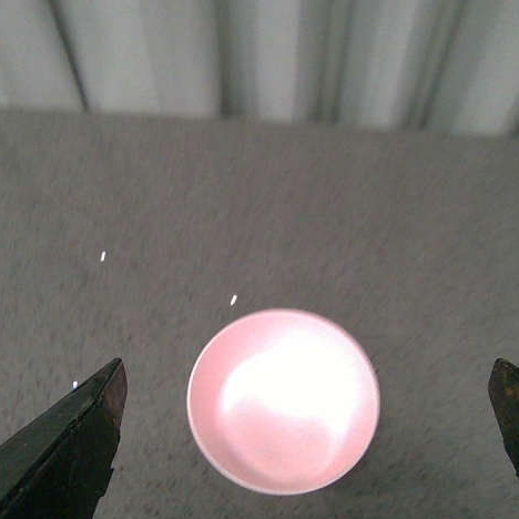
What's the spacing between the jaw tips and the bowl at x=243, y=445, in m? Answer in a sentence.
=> The bowl at x=243, y=445 is located 0.217 meters from the end effector's fingertips.
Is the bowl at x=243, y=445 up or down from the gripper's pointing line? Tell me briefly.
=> Move down.
